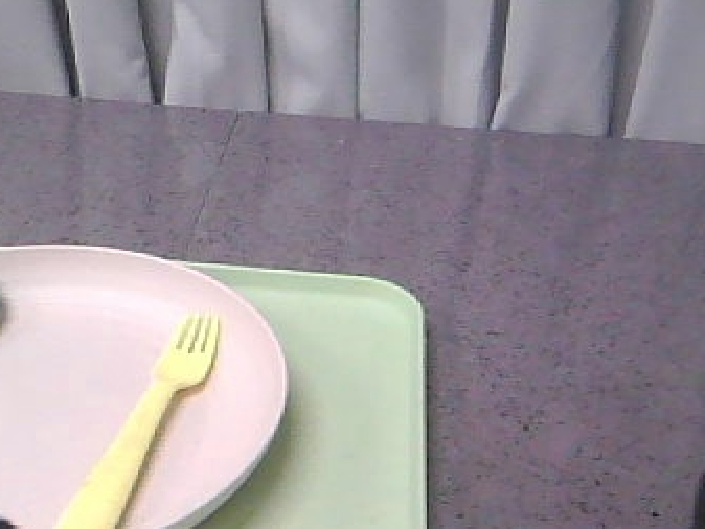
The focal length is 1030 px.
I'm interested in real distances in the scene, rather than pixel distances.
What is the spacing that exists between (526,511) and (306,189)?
311mm

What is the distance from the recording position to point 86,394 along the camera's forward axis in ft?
1.55

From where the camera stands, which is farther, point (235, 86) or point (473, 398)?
point (235, 86)

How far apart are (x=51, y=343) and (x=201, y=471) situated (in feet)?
0.40

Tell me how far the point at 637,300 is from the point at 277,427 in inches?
9.98

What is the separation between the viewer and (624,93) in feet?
2.54

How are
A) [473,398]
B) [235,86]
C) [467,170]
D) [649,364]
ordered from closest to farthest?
[473,398]
[649,364]
[467,170]
[235,86]

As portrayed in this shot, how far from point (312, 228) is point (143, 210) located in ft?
0.35

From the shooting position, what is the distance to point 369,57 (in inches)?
30.16

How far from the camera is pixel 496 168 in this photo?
72.4 cm

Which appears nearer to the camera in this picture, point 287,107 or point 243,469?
point 243,469

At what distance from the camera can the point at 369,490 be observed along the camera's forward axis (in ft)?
1.41

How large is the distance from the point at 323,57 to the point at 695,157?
0.28m

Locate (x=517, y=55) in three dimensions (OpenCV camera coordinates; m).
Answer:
(0.118, -0.150, 0.749)

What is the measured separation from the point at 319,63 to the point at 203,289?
1.014 feet

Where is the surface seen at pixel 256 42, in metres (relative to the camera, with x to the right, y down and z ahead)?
(-0.072, -0.166, 0.779)

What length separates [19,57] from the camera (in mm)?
789

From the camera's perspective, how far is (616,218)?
0.66 m

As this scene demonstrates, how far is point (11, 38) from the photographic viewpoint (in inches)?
30.75

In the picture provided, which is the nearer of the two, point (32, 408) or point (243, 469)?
point (243, 469)

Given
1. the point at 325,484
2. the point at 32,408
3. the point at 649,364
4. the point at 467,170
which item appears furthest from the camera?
the point at 467,170

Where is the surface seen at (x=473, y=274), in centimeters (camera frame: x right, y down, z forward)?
(7.0, 0.6, 59.4)

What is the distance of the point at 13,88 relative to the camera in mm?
801
